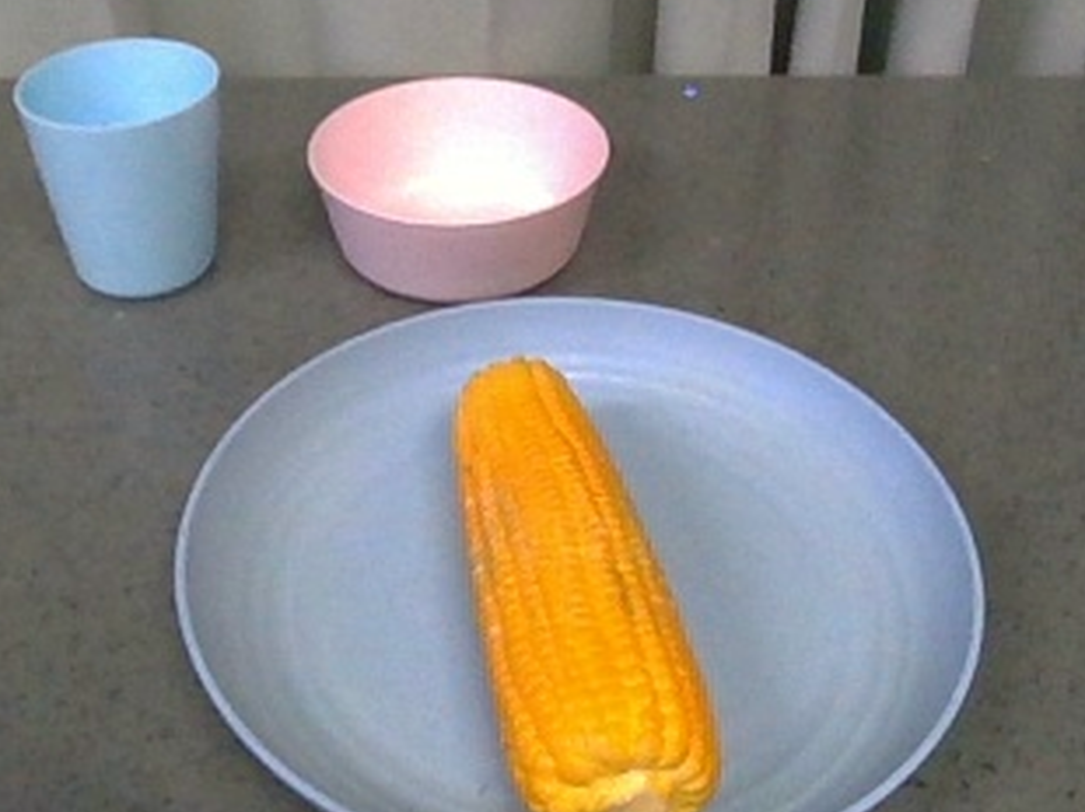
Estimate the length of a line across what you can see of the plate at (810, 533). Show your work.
Actual size ≈ 21.5 cm
Edges: (176, 595), (981, 595)
Size in the image = 981 - 176 = 805 px
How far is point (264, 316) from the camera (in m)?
0.532
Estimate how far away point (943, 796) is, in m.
0.352
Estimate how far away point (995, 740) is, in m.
0.367
